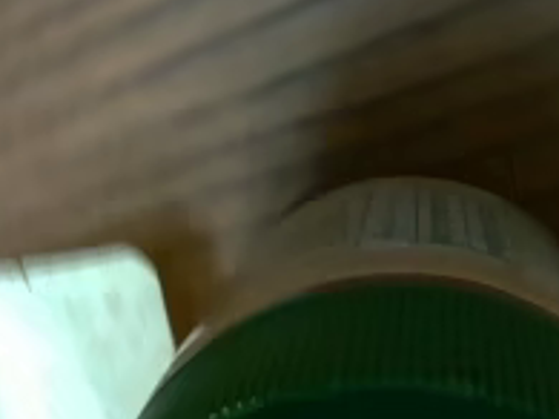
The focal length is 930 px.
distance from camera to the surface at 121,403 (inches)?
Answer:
6.3
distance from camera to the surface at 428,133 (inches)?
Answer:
6.1
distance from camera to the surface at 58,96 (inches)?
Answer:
6.8
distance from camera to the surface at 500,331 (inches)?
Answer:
3.4
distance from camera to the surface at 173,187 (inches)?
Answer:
6.7
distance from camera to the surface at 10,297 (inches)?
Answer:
6.6
